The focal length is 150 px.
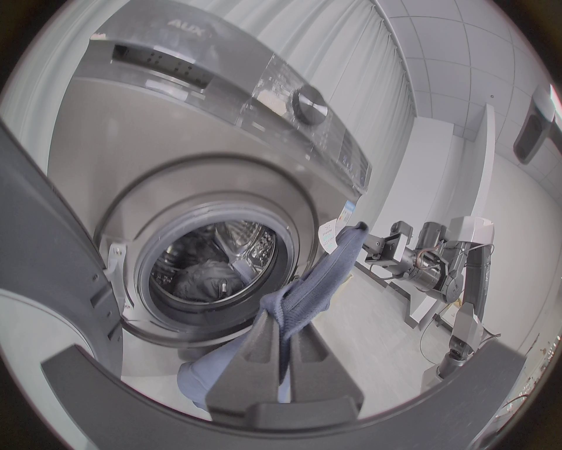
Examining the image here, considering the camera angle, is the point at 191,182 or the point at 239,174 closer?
the point at 191,182

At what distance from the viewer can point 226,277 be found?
44.7cm

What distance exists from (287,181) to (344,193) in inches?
6.53

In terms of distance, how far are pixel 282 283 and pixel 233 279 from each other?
168 millimetres

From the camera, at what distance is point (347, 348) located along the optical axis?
72.6 cm

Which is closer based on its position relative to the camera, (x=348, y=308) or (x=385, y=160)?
(x=348, y=308)

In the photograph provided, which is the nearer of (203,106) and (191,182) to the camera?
(203,106)

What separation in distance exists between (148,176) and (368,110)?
62.17 inches

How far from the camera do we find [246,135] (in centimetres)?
16.5

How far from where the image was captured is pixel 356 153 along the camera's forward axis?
0.300 metres

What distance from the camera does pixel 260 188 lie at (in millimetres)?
226

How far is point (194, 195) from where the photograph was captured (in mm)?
177

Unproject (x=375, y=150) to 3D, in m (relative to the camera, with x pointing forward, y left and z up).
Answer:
(1.353, -1.009, 0.789)

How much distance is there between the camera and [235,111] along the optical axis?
0.469 feet

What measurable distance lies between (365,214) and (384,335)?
140.5 cm

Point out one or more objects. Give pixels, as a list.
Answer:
- blue cloth (320, 279)

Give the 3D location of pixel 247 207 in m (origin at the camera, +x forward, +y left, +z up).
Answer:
(0.224, 0.050, 0.025)

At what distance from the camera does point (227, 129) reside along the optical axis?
151mm
